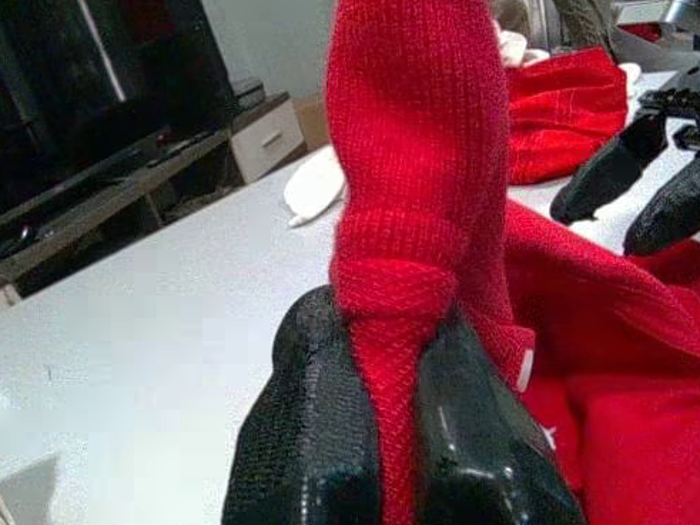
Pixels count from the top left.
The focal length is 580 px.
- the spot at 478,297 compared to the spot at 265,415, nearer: The spot at 265,415
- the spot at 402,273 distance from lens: 70 millimetres
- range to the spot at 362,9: 77 millimetres
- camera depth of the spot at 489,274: 92 millimetres
